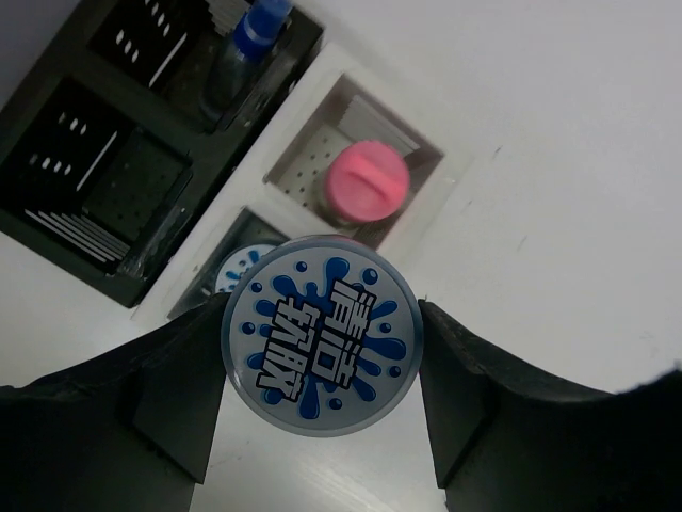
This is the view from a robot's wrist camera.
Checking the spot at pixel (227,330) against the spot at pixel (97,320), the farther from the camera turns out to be the spot at pixel (97,320).
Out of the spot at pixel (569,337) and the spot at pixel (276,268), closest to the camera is the spot at pixel (276,268).
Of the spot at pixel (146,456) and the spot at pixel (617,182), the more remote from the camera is the spot at pixel (617,182).
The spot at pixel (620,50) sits 0.397 meters from the camera.
